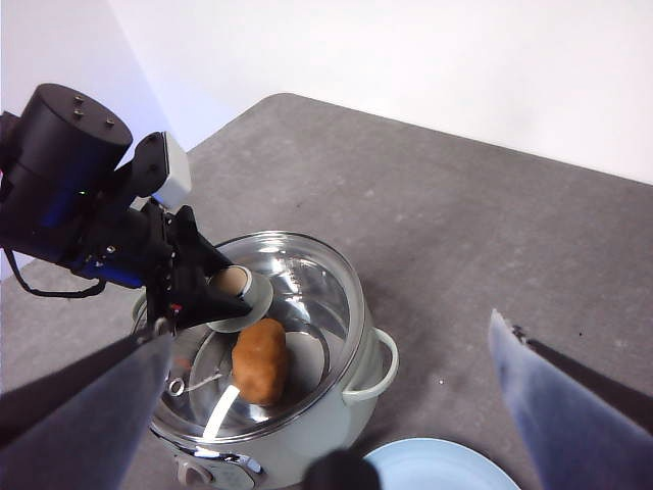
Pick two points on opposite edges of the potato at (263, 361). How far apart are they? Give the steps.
True size ≈ 5.8 cm
Edge pixels: (232, 361), (288, 361)
Apparent size = 288 − 232 = 56 px
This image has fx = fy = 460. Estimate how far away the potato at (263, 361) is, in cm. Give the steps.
Depth = focal length × true size / apparent size = 460 × 5.8 / 56 = 47.6 cm
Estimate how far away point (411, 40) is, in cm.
77.2
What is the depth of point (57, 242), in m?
0.304
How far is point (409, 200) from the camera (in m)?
0.739
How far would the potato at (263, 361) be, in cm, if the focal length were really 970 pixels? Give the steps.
Depth = focal length × true size / apparent size = 970 × 5.8 / 56 = 100.5 cm
